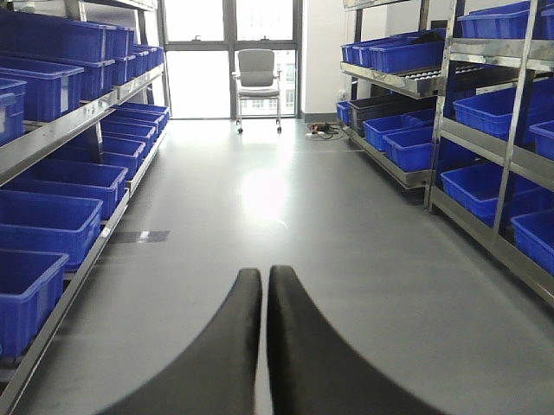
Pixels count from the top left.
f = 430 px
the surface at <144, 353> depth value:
1459 mm
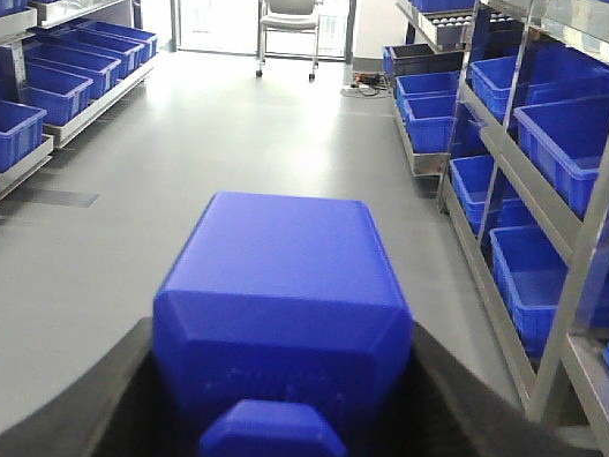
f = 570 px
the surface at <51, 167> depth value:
2764 mm
